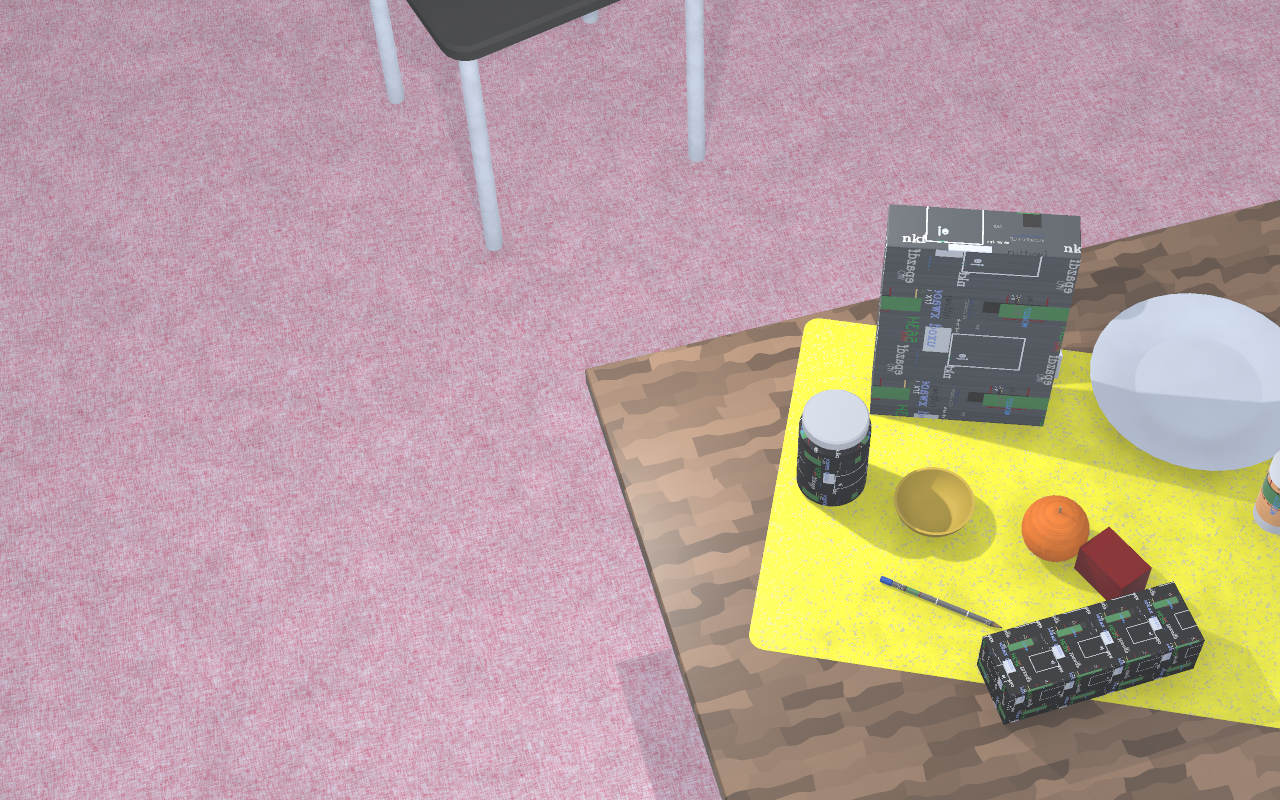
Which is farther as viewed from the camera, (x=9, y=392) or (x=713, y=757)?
(x=9, y=392)

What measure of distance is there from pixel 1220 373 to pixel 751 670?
65.3 cm

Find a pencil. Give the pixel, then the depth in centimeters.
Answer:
(938,602), 213.2 centimeters

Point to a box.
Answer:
(972, 313)

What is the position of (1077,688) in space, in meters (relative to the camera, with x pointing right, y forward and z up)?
(0.440, 2.036, -0.290)

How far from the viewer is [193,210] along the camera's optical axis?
11.041 feet

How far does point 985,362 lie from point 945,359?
0.04 m

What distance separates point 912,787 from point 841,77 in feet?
5.74

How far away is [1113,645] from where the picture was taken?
203.3 cm

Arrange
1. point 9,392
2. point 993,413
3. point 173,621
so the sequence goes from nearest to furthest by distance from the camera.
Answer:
1. point 993,413
2. point 173,621
3. point 9,392

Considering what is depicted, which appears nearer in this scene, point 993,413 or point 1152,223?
point 993,413

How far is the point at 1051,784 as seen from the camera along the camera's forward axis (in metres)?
2.02

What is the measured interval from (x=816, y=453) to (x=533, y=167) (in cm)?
138.7

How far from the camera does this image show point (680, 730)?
278.7 cm

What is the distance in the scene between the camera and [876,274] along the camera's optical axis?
3.24 metres

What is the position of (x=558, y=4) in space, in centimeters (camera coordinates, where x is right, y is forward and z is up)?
(-11.9, 296.2, 57.9)

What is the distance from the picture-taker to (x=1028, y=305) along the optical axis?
209.1 centimetres

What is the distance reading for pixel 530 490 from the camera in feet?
9.92

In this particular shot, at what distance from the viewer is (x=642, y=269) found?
128.34 inches
